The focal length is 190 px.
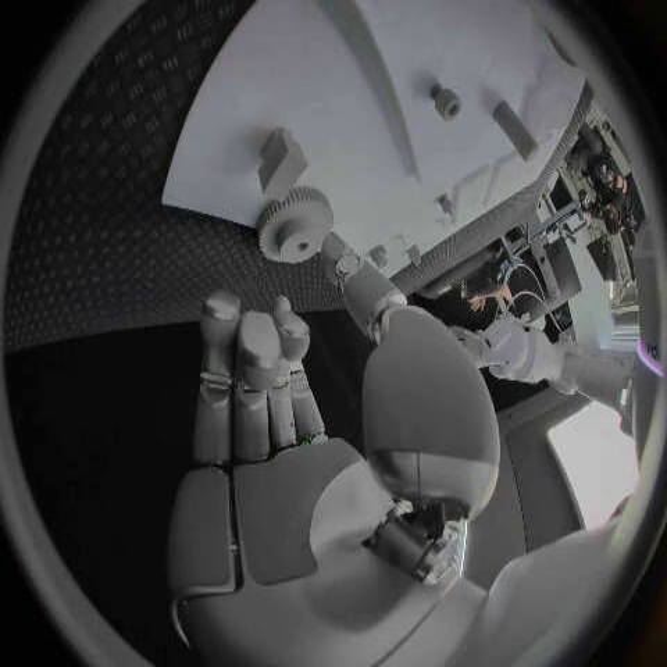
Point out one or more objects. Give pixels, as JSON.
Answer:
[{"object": "board", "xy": [417, 97]}]

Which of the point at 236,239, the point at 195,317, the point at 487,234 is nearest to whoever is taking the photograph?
the point at 236,239

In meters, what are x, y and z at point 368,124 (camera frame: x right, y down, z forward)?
(0.025, -0.101, 0.085)

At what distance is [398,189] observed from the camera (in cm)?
14.8

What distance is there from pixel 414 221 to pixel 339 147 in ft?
0.52

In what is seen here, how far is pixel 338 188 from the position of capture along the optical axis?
0.13 metres

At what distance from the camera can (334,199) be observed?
13.7cm

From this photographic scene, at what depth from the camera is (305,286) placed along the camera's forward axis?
267mm

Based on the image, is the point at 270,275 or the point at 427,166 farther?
the point at 270,275

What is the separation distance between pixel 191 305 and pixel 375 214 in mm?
208

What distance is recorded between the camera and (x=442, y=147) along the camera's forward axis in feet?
0.36

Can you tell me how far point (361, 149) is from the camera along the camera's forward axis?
101mm

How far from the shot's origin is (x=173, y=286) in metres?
0.13

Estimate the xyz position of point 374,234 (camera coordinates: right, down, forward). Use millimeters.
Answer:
(56, -94, 208)

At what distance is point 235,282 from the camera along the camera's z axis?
179 millimetres

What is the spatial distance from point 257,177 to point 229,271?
8.9 centimetres

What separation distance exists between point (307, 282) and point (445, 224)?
23.2 centimetres

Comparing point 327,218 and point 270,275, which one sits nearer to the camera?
point 327,218
